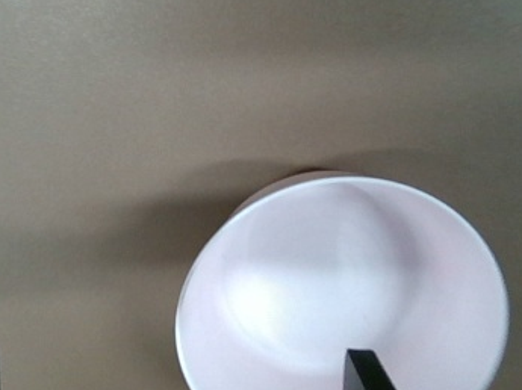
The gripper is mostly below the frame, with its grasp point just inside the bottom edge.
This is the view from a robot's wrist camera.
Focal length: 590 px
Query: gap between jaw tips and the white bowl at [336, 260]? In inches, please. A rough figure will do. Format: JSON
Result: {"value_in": 4}
